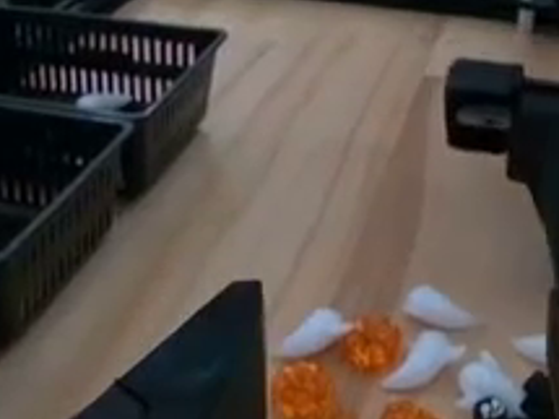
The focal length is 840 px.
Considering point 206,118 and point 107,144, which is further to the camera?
point 206,118

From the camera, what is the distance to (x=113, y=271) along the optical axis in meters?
0.379

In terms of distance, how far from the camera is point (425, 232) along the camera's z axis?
39.5 cm

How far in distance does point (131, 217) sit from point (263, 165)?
0.078 m

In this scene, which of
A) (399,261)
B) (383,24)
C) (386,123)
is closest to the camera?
(399,261)

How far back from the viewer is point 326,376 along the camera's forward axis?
1.033 feet

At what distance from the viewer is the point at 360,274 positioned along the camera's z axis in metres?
0.372

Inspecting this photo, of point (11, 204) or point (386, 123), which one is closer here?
point (11, 204)

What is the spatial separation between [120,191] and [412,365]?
178 millimetres

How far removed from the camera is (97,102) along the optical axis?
0.490m

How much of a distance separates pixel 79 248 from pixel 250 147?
0.130m

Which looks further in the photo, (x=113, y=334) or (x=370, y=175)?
(x=370, y=175)

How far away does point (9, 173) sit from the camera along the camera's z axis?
1.384ft

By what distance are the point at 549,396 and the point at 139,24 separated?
311 mm

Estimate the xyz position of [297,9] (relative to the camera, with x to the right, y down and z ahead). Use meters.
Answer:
(0.015, -0.153, 0.643)

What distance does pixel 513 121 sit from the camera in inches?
13.76

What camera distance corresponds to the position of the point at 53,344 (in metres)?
0.343

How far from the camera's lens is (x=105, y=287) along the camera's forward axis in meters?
0.371

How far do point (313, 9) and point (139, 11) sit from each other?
131 millimetres

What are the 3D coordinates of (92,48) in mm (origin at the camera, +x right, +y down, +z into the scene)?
(-107, -94, 500)

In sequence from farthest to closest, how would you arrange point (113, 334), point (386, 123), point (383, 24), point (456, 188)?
point (383, 24) > point (386, 123) > point (456, 188) > point (113, 334)

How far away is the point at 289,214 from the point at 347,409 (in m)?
0.129

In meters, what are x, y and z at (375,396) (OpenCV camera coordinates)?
(0.036, 0.069, 0.310)
